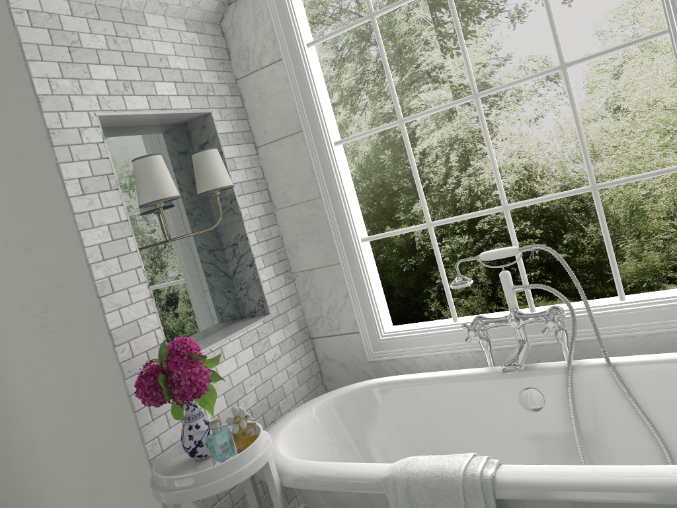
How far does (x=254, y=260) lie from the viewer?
3050 mm

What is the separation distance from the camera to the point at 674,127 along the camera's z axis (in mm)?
6624

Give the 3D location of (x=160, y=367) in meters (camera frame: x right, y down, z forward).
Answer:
(-0.66, 0.51, 2.15)

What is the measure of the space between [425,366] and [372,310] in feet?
1.27

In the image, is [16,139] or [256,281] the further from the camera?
[256,281]

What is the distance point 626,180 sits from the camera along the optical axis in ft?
7.84

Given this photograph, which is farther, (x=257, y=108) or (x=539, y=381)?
(x=257, y=108)

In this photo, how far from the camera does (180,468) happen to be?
213 centimetres

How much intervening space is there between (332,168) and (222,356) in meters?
1.09

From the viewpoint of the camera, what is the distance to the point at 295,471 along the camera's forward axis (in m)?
2.11

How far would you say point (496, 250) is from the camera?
2.51m

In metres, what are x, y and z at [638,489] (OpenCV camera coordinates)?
(0.76, 0.66, 1.49)

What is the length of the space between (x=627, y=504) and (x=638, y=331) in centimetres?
105

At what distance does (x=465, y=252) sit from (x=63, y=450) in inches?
249

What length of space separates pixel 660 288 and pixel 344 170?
5.59m

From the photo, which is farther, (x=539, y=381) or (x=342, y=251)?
(x=342, y=251)

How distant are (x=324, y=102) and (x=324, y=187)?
0.44 m

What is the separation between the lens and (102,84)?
97.4 inches

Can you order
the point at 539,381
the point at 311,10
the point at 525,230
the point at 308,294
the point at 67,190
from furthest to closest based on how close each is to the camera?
the point at 311,10 > the point at 525,230 > the point at 308,294 > the point at 539,381 > the point at 67,190

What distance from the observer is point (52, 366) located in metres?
2.51

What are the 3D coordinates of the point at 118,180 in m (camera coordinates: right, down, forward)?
(-1.00, -0.22, 2.67)

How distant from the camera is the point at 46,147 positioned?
2242 mm

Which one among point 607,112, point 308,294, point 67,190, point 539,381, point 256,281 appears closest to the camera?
point 67,190
